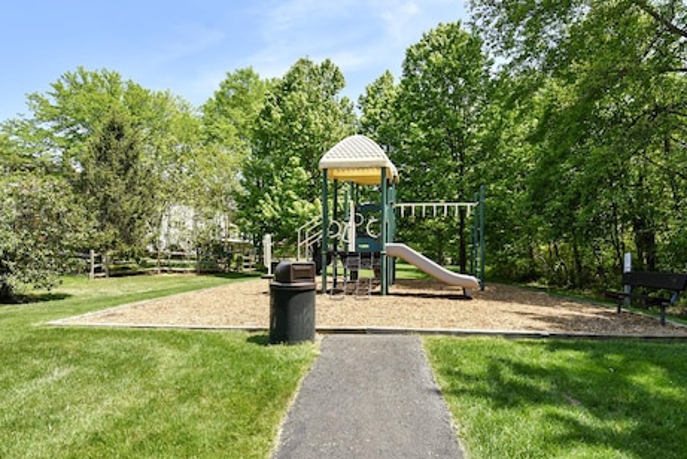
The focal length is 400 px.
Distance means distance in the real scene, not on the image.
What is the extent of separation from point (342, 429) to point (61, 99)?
36.2 metres

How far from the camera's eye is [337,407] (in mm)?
4057

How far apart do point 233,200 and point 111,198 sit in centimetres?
670

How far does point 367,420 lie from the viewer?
3.79 m

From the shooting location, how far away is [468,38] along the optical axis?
19.3m

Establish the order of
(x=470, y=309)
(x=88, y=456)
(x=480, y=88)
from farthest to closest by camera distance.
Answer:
(x=480, y=88), (x=470, y=309), (x=88, y=456)

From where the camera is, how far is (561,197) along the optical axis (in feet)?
44.7

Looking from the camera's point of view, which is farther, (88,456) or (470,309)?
(470,309)

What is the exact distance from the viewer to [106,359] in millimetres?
5544

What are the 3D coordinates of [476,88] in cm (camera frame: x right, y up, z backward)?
(622, 657, -1921)

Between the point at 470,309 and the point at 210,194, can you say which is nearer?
the point at 470,309

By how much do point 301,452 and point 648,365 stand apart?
467 centimetres

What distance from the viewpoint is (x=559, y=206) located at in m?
13.8

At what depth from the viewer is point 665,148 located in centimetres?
1331

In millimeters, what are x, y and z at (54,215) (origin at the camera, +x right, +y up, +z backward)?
(-10111, 466, -14109)

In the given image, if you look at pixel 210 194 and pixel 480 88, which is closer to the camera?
pixel 480 88

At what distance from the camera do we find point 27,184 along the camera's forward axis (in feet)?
47.3

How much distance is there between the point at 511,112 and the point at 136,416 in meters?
18.8

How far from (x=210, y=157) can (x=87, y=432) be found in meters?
23.5

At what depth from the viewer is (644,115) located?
37.2 ft

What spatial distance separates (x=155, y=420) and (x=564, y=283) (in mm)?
17108

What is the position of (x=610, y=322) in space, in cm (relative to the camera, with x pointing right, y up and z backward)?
(513, -181, -765)

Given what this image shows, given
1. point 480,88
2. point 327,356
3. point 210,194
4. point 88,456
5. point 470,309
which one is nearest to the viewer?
point 88,456
